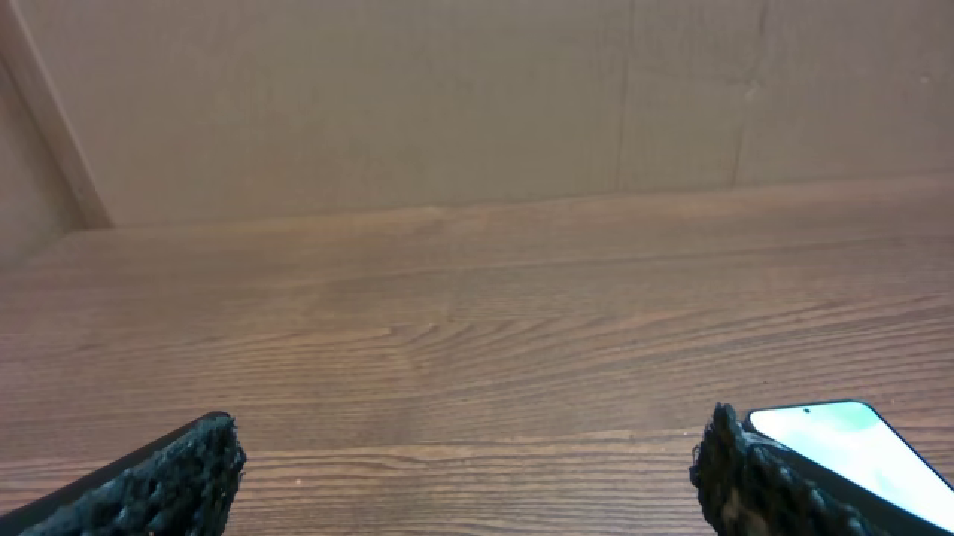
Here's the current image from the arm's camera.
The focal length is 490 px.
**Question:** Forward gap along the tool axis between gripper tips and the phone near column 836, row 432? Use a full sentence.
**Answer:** Projected onto the approach axis, the distance from the fingertips to the phone near column 836, row 432 comes to 13.2 cm.

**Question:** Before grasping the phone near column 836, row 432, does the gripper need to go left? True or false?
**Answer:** False.

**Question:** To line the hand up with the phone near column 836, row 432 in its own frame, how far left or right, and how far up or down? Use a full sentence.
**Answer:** To center the phone near column 836, row 432 on the tool axis, the gripper moves 20.3 cm to the right and 13.0 cm down.

